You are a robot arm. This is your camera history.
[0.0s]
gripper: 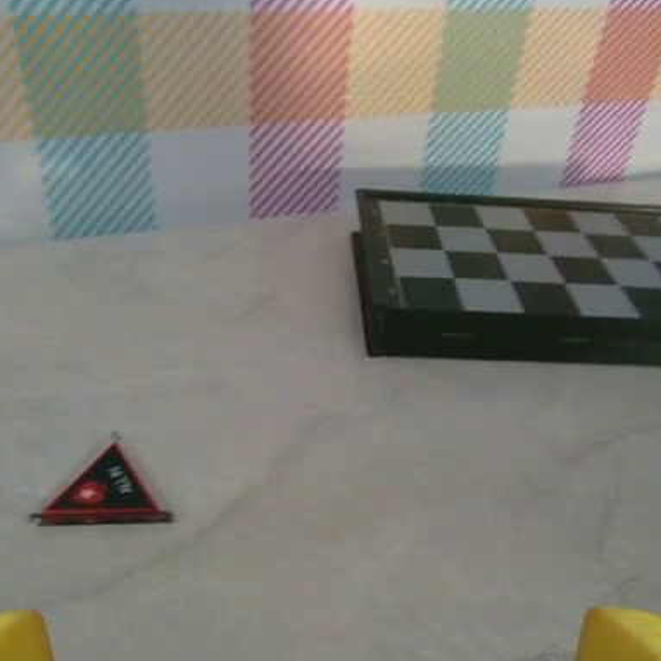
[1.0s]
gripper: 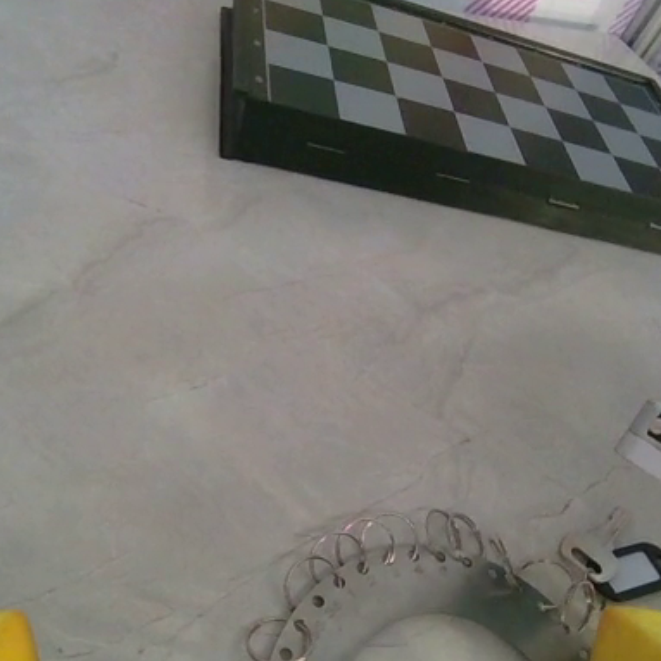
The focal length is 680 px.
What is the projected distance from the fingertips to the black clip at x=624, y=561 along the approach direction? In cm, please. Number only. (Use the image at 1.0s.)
16.9
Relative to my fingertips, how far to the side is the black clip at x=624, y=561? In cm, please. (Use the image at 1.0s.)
14.1 to the right
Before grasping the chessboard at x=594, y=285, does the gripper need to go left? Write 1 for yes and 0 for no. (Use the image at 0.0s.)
0
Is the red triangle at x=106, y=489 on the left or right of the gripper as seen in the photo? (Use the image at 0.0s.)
left
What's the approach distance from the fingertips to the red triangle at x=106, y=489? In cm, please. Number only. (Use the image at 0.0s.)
22.6
